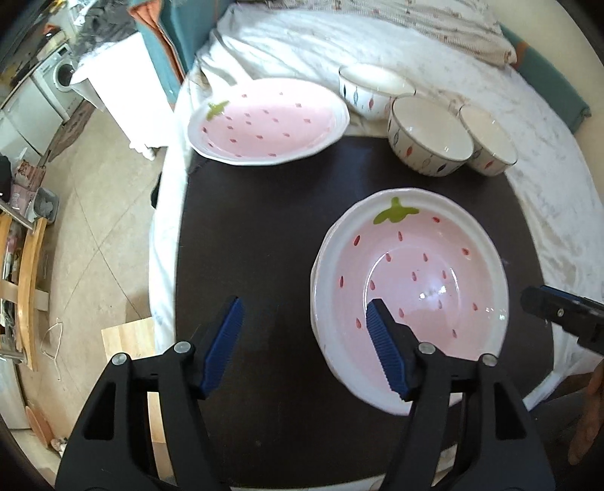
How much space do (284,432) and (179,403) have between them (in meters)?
0.162

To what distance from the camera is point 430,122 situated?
0.239 meters

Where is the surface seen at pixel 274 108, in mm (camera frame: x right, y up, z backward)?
(-42, 190, -289)

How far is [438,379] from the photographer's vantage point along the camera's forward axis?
2.23 inches

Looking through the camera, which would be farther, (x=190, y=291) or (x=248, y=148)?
(x=248, y=148)

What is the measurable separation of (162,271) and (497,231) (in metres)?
0.414

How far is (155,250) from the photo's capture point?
0.221m

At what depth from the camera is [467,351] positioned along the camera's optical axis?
6.19 inches

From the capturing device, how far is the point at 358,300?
18.9cm

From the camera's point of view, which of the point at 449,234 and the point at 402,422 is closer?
the point at 402,422

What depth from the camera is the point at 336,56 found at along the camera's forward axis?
357mm

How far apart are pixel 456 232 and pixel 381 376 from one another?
0.513 ft

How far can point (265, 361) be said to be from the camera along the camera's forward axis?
179 mm

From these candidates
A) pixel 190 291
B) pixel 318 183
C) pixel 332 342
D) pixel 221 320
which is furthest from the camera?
pixel 318 183

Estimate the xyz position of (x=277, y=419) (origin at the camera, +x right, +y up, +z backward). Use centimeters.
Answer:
(-2.3, -15.4, -15.9)

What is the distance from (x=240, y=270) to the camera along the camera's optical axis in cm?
20.7

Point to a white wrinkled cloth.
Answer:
(472,64)

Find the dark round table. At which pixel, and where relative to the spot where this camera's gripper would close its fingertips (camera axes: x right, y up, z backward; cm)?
[264,234], offset (-3.8, 4.3, -9.1)

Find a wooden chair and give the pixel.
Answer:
(26, 272)

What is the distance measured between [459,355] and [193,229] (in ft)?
0.946
